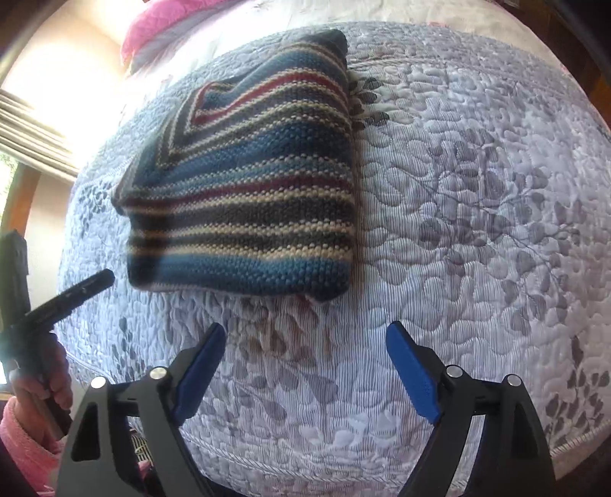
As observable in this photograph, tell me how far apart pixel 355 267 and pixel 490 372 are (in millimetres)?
145

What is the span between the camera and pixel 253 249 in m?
0.161

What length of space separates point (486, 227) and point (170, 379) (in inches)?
8.72

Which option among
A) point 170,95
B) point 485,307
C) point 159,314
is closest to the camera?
point 485,307

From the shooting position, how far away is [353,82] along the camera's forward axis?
196mm

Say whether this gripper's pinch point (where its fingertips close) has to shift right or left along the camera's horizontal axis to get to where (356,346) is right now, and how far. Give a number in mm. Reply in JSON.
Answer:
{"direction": "right", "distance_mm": 37}

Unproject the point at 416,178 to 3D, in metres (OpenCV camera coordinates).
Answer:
(0.093, -0.068, 0.171)

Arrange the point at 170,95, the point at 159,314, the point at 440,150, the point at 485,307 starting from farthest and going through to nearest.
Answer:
1. the point at 170,95
2. the point at 159,314
3. the point at 440,150
4. the point at 485,307

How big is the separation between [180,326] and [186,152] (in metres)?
0.188

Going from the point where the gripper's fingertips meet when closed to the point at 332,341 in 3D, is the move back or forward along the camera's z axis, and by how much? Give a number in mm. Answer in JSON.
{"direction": "forward", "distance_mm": 43}

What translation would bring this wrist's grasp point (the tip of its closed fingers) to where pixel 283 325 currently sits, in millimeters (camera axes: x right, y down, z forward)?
(-19, 17, 59)

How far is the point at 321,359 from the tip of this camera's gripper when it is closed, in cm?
6.1

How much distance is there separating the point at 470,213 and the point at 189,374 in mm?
209

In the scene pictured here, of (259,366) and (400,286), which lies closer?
(400,286)

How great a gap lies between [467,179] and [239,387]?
279 mm

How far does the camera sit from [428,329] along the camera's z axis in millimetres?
148

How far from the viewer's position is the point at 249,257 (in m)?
0.161

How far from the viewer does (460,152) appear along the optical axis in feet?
0.521

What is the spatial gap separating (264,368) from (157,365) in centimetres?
17.1

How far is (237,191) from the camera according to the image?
0.543ft

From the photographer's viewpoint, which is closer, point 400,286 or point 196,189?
point 400,286

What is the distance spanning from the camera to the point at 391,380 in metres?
0.148

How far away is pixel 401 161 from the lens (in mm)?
178

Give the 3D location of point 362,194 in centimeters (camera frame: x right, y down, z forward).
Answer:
(4.6, -5.3, 18.0)

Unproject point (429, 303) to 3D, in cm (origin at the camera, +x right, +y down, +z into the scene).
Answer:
(9.0, 3.2, 15.1)

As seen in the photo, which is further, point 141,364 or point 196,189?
point 141,364

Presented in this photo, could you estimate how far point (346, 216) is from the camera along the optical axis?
0.148m
